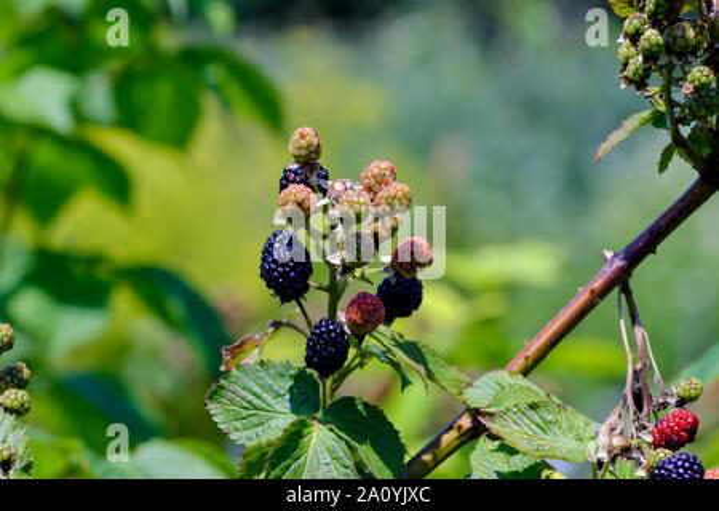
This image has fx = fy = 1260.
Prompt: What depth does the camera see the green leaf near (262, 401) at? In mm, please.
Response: About 412 mm

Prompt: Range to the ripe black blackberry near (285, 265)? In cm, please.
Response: About 41.0 cm

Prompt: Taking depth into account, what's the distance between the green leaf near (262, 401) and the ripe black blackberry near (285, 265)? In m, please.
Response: About 0.045 m

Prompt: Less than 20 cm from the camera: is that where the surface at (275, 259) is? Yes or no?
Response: No

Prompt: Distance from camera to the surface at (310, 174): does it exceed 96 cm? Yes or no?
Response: No

